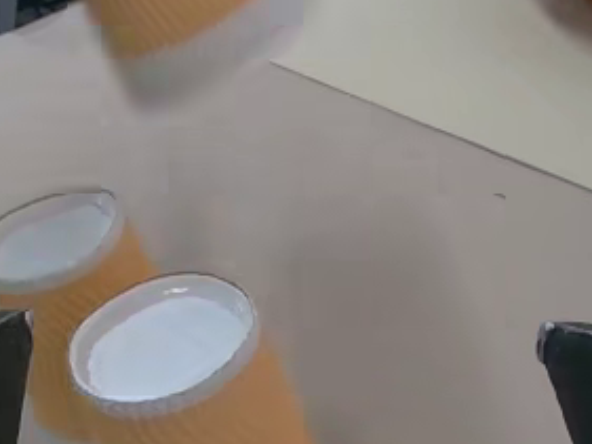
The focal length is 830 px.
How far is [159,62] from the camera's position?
0.268 metres

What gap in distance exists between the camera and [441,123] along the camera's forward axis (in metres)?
0.456

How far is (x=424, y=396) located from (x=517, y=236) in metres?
0.100

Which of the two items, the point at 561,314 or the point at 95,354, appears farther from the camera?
the point at 561,314

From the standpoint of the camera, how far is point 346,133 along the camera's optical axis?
1.534 feet

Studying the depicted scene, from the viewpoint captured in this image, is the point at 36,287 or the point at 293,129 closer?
the point at 36,287

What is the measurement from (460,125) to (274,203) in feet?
0.356

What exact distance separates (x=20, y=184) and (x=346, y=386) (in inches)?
10.77

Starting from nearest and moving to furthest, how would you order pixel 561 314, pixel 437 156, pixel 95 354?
pixel 95 354 < pixel 561 314 < pixel 437 156

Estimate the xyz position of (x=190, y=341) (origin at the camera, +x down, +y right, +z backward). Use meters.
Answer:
(0.031, -0.027, -0.210)

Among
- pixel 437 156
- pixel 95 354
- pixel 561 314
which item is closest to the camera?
pixel 95 354

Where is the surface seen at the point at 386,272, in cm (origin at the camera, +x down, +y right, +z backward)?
(2.2, 3.8, -35.7)

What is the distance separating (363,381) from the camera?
304mm

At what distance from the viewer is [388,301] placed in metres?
0.340

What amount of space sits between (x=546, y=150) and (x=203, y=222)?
0.555 feet

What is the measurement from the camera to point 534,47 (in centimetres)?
51.0

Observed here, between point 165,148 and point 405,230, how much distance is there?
0.578ft

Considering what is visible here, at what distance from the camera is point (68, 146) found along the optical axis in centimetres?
52.3

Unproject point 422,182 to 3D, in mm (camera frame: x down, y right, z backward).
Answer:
(-19, 60, -411)

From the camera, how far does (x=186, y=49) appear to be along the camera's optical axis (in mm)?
266

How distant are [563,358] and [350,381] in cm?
21.1

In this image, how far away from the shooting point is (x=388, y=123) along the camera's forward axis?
46.8 cm

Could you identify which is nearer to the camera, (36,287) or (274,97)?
(36,287)
